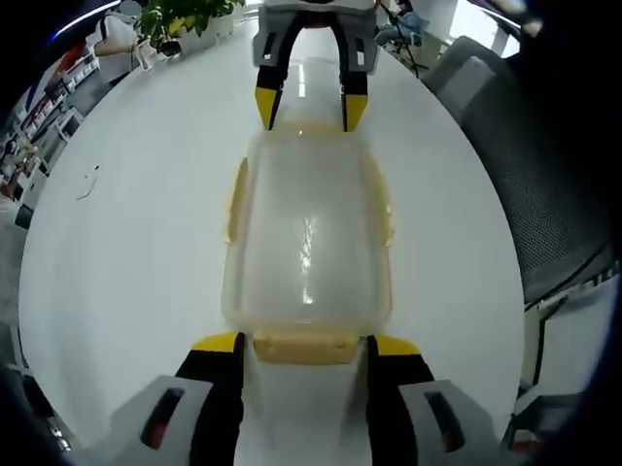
The white table seen at (136, 252) lies at roughly 14.0 cm from the camera.
The spot at (315, 193) appears at a camera distance of 15.9 cm.
From where the picture was taken, the yellow end latch seen at (303, 348) is about 10.9 cm away.
Along the camera's viewing axis, the spot at (320, 167) is 16.9 cm out.
The spot at (398, 214) sits 15.4 cm from the camera.
From the look of it, the spot at (380, 261) is 14.0 cm from the camera.
The distance separating the spot at (284, 359) and the white table seen at (136, 252) is roughly 15.8 cm.
